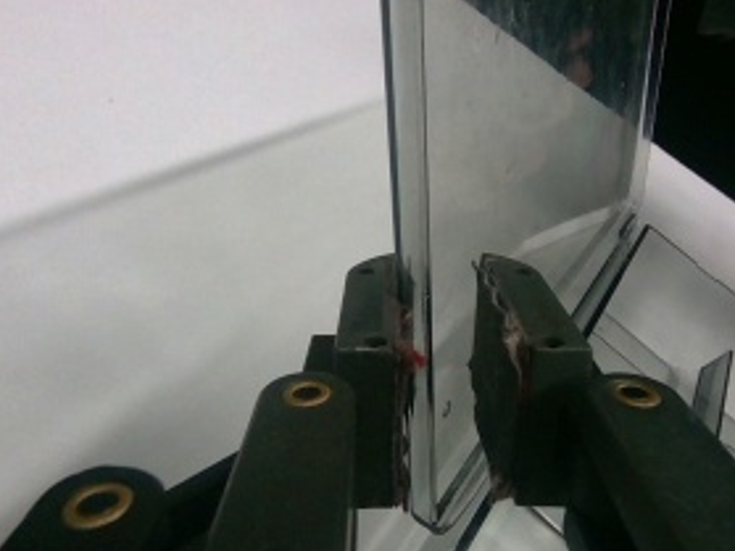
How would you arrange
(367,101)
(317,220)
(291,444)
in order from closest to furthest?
(291,444)
(317,220)
(367,101)

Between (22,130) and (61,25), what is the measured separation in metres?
0.07

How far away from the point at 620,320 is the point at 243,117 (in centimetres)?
19.0

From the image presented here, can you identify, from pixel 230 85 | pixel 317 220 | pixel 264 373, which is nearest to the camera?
pixel 264 373

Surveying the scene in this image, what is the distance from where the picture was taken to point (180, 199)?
200 mm

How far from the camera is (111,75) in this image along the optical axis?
0.23 metres

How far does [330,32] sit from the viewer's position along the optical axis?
1.107ft

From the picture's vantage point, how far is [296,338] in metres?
0.18

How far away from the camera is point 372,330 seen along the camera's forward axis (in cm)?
8.2

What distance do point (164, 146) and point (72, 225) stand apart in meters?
0.05

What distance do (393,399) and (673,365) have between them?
21.8cm

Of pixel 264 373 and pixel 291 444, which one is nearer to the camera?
pixel 291 444

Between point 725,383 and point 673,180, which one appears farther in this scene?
point 673,180

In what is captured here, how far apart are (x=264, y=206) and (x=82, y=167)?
61 mm

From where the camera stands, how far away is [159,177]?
0.20 metres

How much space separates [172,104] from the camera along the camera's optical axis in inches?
9.21

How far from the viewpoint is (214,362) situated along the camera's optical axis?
0.534 ft

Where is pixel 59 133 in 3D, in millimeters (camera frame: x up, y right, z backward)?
(48, -105, -198)

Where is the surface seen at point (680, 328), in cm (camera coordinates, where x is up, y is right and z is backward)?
(-2.3, 13.7, -24.3)

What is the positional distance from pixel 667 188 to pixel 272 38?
28.5cm

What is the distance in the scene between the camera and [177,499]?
0.06 m

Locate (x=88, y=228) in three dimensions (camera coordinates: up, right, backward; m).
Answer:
(0.014, -0.085, -0.177)
